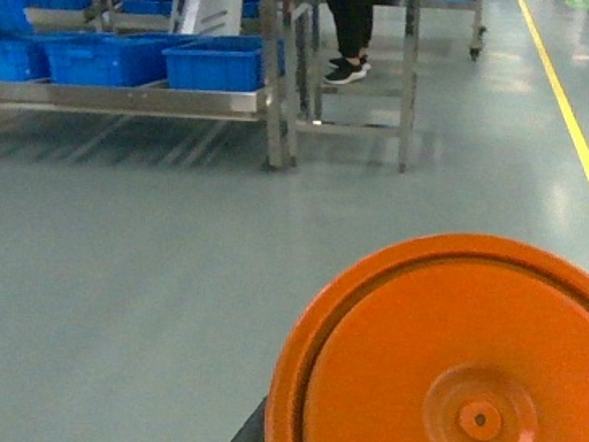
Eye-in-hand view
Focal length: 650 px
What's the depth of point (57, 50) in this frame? Around 2.58 meters
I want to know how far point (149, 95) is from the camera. Around 2.51 meters
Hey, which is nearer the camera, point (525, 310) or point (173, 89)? Point (525, 310)
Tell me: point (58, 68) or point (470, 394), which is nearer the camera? Point (470, 394)
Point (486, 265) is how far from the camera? Around 0.07 meters
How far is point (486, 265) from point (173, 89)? Around 2.52 meters
